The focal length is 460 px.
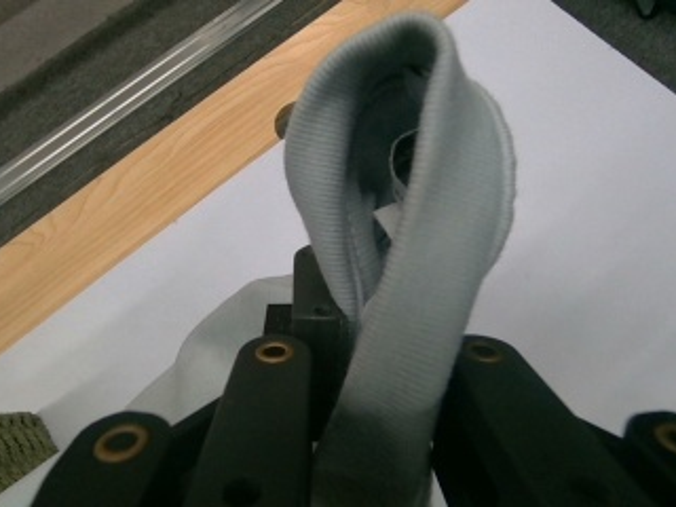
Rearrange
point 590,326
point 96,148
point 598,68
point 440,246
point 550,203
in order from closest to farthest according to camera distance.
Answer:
point 440,246 < point 590,326 < point 550,203 < point 598,68 < point 96,148

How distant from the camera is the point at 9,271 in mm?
392

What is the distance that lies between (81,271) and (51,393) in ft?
0.352

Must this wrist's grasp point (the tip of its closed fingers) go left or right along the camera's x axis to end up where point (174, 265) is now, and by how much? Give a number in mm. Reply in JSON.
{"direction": "left", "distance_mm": 136}

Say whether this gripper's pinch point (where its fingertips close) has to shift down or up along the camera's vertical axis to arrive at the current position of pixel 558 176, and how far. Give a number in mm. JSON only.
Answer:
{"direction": "up", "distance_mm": 71}

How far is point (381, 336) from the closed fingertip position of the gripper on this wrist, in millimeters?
45

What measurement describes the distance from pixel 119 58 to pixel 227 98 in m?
0.936

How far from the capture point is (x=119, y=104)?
44.09 inches

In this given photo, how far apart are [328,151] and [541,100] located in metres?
0.396

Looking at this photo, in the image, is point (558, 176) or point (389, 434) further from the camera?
point (558, 176)

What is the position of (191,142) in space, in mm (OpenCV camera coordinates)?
(-141, -106, 428)

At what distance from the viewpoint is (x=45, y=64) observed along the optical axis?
115.6cm

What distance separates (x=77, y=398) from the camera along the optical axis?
0.337m

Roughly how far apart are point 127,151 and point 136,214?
797 millimetres

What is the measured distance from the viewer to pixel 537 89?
41.6cm

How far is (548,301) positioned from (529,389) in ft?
1.048

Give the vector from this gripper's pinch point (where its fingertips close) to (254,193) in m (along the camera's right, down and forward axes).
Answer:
(-0.073, -0.059, 0.275)

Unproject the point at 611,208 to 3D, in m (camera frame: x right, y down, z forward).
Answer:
(0.217, -0.036, 0.382)

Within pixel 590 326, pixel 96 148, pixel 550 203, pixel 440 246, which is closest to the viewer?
pixel 440 246

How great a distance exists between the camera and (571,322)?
1.165 ft

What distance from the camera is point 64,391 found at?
339mm

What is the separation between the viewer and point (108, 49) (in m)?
1.172

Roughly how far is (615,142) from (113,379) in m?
0.452

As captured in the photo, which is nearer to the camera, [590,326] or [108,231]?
[590,326]

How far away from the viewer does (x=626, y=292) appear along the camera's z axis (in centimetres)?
36.1

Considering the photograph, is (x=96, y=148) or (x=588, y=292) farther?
(x=96, y=148)

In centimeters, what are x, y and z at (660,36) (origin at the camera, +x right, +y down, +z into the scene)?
(78.3, -53.0, 117.9)
